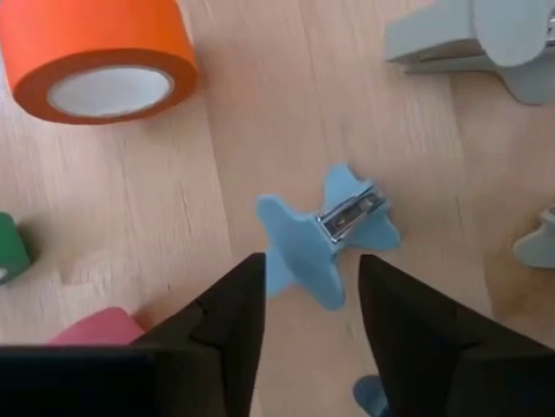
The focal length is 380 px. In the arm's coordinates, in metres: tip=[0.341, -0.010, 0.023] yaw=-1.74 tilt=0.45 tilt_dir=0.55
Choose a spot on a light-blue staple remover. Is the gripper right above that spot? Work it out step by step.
Light-blue staple remover: pixel (325, 236)
Spot straight below the gripper: (320, 269)
Offset right in the picture ≈ 0.002 m
Offset up in the picture ≈ 0.011 m
Picture right, in the arm's axes = (cos(yaw), sin(yaw)) = (cos(-1.74), sin(-1.74)) = (-0.168, -0.986)
Picture up, in the arm's axes = (-sin(yaw), cos(yaw)) = (0.986, -0.168)
Move = offset right × picture right + offset up × picture up = 0.002 × (-0.168, -0.986) + 0.011 × (0.986, -0.168) = (0.011, -0.004) m
Goal = tip + move = (0.341, -0.010) + (0.011, -0.004) = (0.352, -0.014) m
Distance to move = √(0.011² + (-0.004)²) = 0.012 m
Lined up (within 0.02 m)? 0.012 < 0.02, so yes
